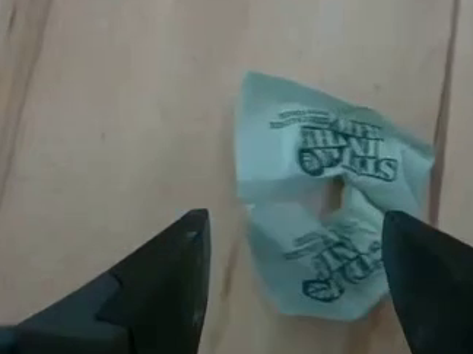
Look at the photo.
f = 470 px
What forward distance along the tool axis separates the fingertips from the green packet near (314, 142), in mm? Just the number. 20
